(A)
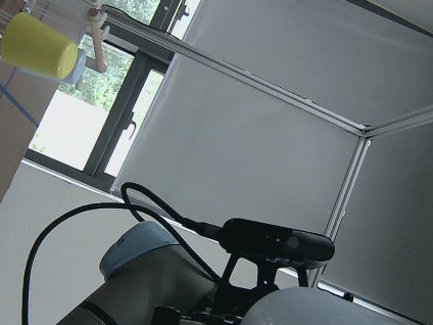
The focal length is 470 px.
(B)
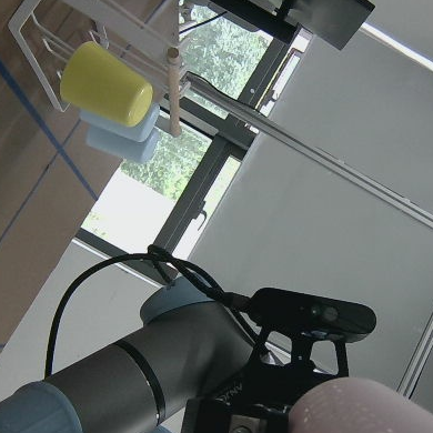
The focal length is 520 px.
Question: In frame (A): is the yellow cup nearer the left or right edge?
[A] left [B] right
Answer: A

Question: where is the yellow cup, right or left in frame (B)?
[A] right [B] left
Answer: B

